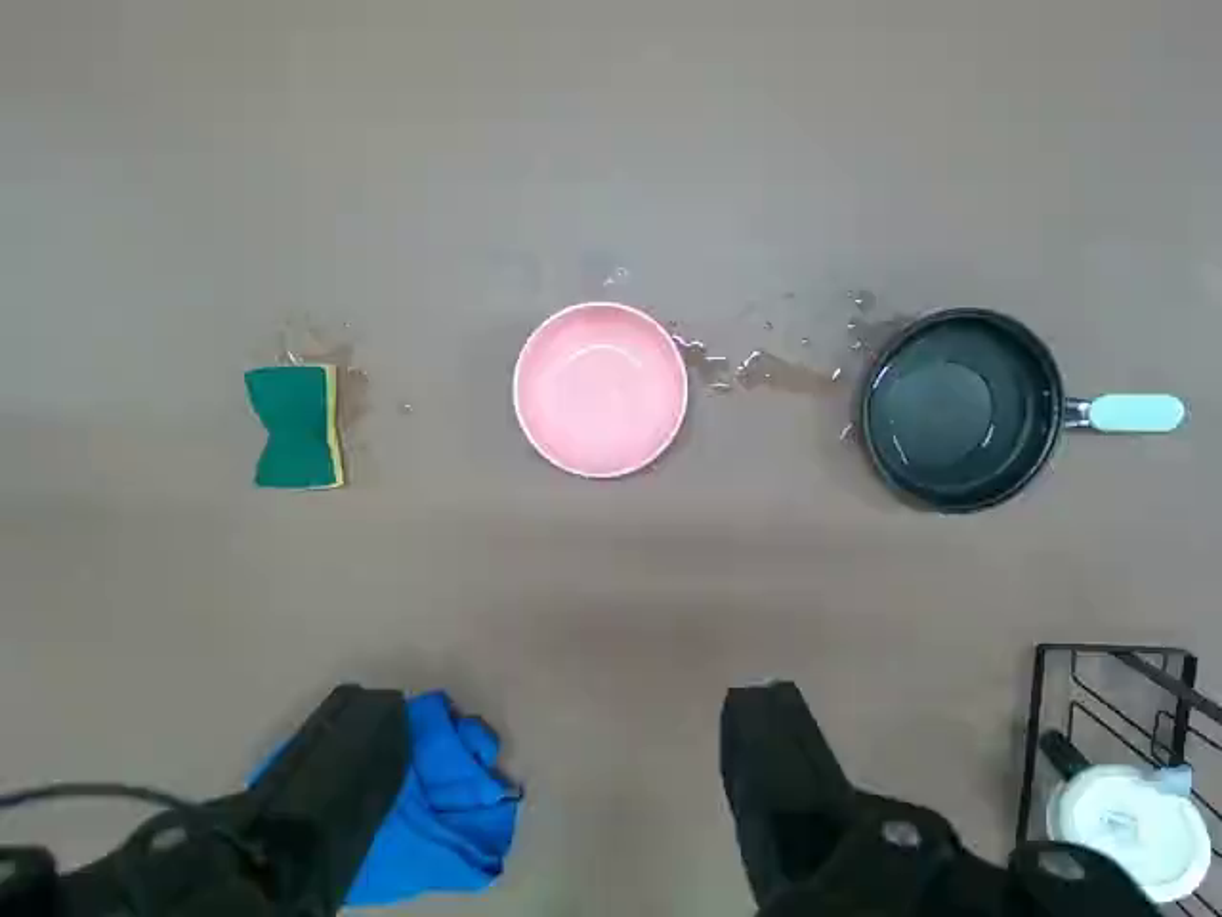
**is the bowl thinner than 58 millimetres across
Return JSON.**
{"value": false}

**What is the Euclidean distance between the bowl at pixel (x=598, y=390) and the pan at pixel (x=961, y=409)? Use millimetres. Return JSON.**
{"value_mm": 304}

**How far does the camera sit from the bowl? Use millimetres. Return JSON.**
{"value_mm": 610}

